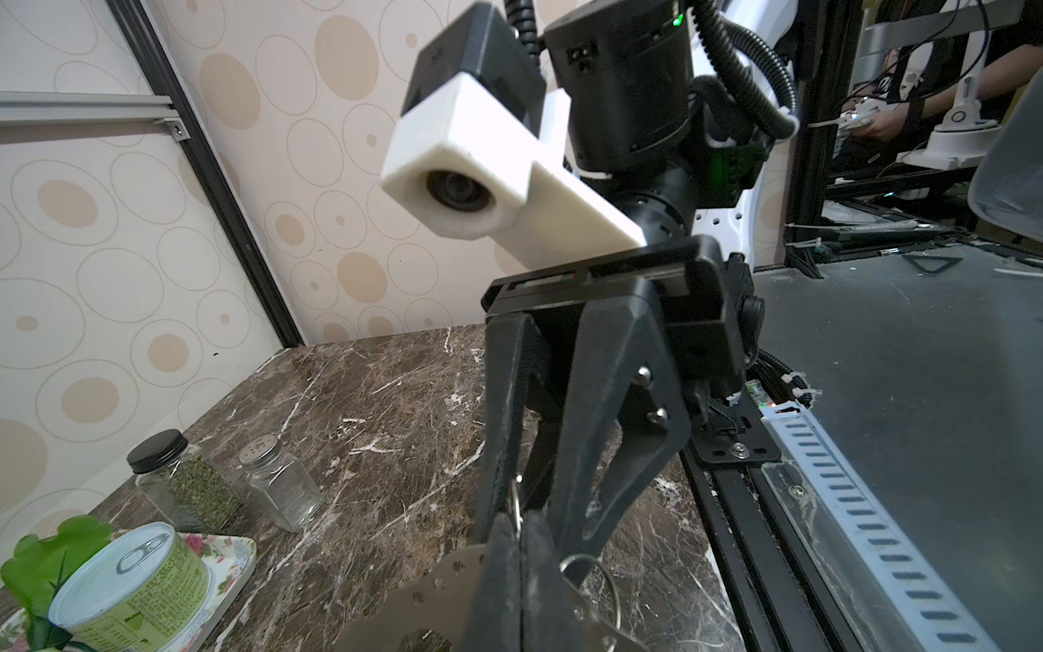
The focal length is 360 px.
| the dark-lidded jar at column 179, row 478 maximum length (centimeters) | 11 |
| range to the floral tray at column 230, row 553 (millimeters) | 353 |
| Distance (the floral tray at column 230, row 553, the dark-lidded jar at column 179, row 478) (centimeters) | 8 |
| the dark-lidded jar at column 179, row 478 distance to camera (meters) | 0.35 |
